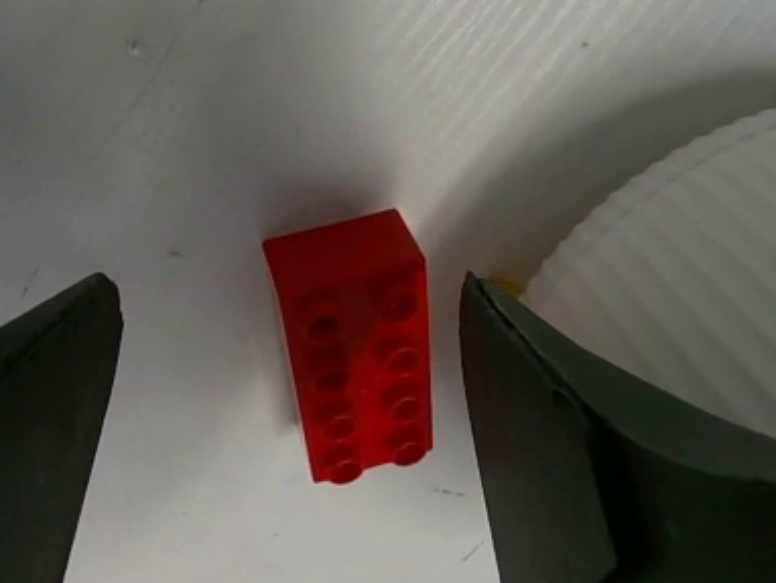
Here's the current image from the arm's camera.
**Question:** Should you shift left or right to be lined up with the white dish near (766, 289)?
**Answer:** right

**Question:** Would you need to slide right to line up with the red brick?
**Answer:** yes

**Question:** Depth of the white dish from the viewer, in millimeters?
**Answer:** 132

